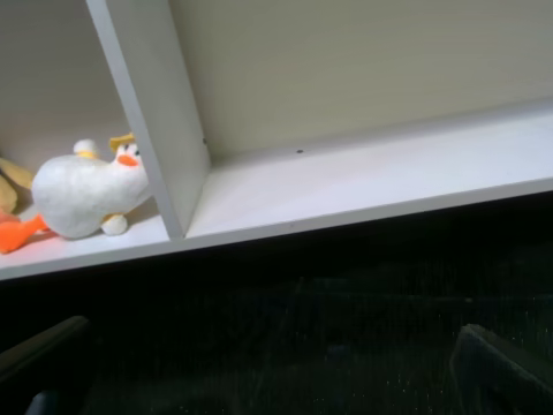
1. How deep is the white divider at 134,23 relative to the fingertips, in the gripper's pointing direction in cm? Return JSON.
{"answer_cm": 24.1}
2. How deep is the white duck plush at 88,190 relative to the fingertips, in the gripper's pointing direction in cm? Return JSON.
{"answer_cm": 21.3}
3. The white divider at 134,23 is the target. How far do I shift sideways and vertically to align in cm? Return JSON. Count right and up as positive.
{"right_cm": -11.1, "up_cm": 6.4}
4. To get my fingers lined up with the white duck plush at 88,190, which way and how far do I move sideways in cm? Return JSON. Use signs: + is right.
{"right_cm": -16.3}
